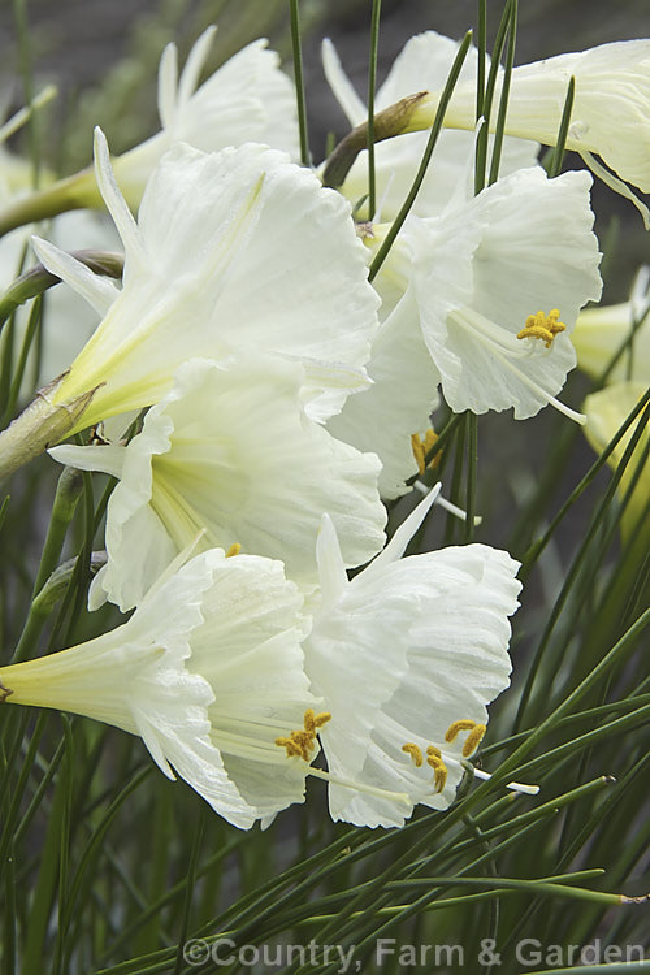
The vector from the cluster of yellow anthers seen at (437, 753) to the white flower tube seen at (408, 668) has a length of 1.1 centimetres.
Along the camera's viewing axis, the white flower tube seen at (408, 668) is 18.1 centimetres out.
